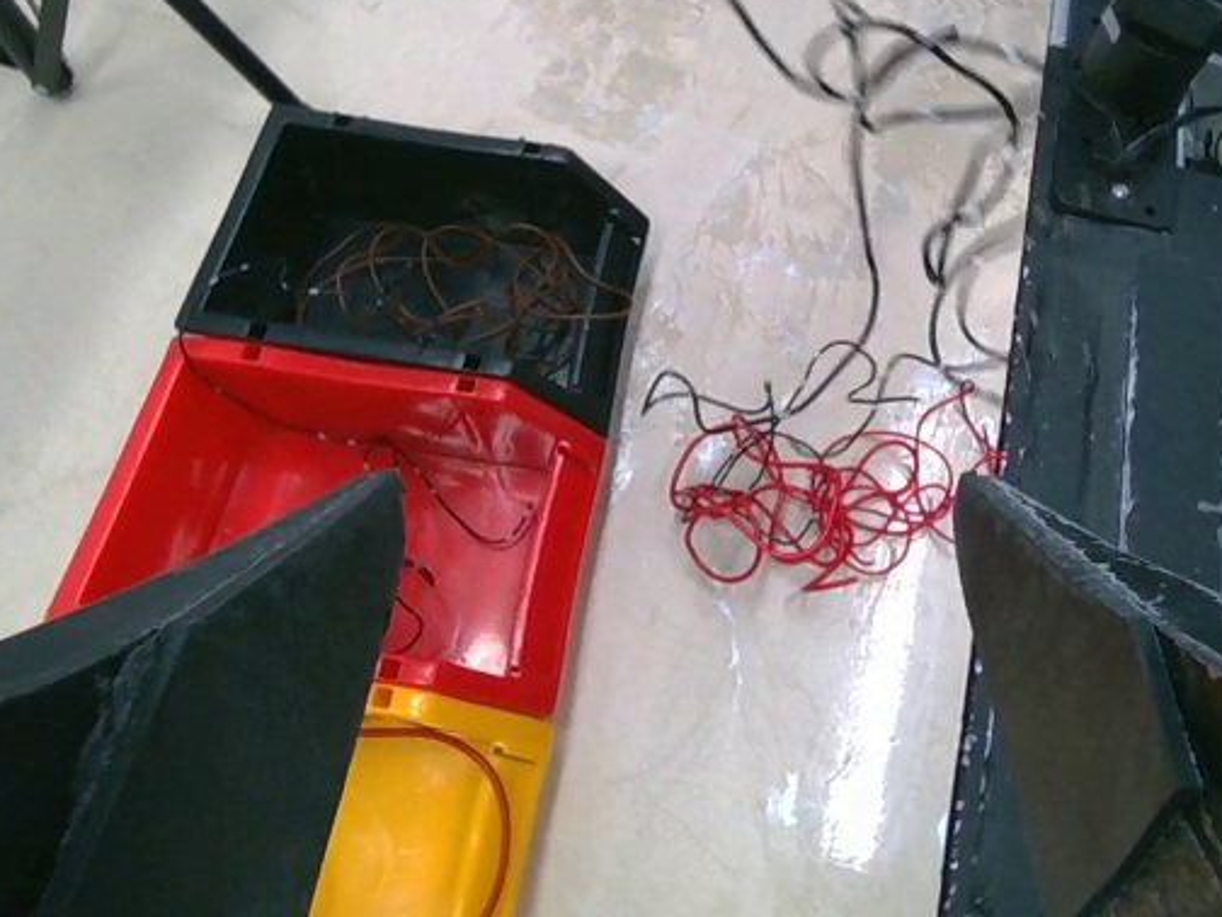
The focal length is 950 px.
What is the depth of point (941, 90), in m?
0.580
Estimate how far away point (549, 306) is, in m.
0.472
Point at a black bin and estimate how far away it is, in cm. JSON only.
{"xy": [377, 238], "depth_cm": 49.0}
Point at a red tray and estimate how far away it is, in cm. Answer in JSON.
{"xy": [253, 430], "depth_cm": 43.3}
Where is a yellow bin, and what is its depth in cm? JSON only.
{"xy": [430, 843], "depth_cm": 37.4}
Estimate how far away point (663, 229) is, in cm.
51.8
